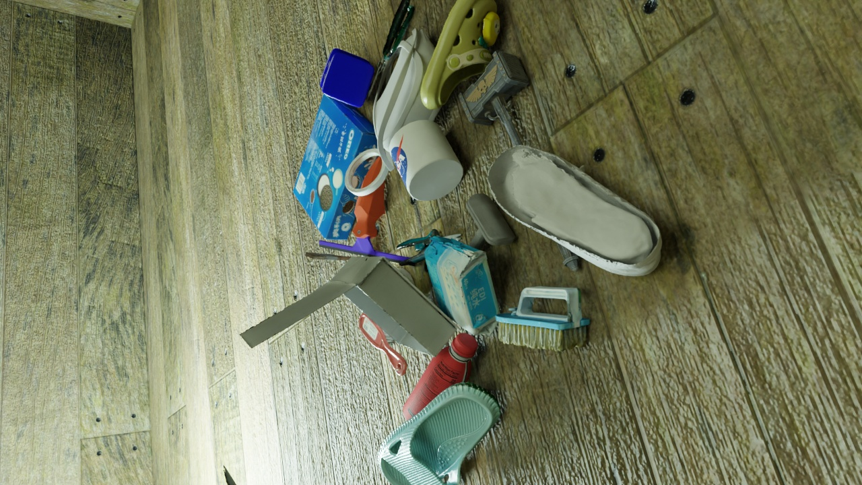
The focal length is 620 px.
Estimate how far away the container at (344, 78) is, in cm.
115.3
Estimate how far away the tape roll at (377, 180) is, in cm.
111.3
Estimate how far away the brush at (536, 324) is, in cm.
79.4
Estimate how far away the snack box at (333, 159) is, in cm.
125.0
